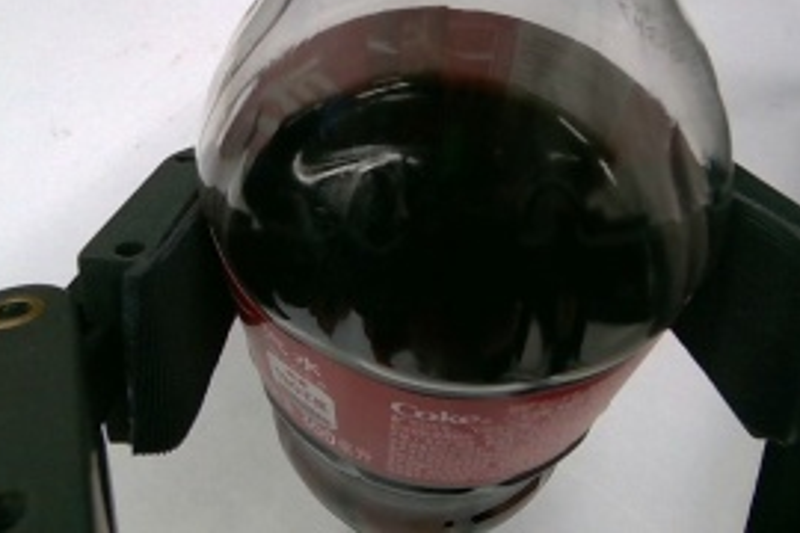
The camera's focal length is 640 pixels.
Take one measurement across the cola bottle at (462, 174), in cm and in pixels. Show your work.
Real size ≈ 6.6 cm
Opposite edges: (202, 173), (730, 177)
Size in the image = √((730 − 202)² + (177 − 173)²) = 528 px
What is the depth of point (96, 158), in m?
0.251
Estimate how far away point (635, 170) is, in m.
0.069
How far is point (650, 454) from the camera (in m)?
0.194
